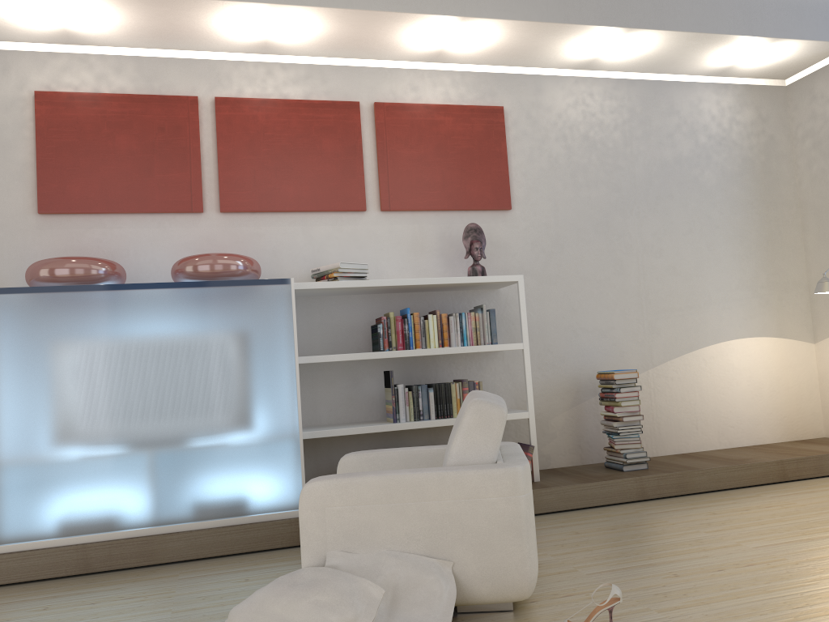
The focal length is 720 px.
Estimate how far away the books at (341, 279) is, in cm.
480.9
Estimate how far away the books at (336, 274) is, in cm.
480.8
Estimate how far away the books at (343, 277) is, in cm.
479.0
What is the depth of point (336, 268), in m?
4.792
